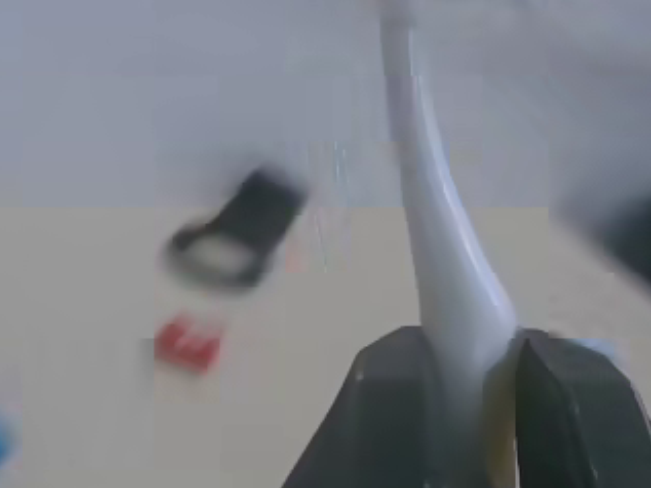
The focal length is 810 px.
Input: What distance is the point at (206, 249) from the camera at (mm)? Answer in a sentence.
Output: The range from the camera to the point at (206, 249) is 518 millimetres.
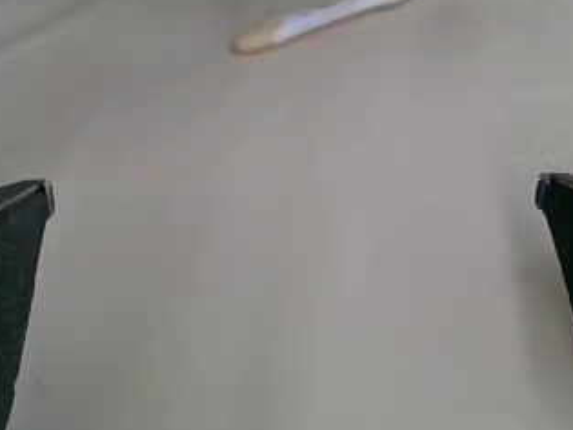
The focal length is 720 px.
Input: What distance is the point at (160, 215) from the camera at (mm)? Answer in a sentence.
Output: The range from the camera to the point at (160, 215) is 323 millimetres.
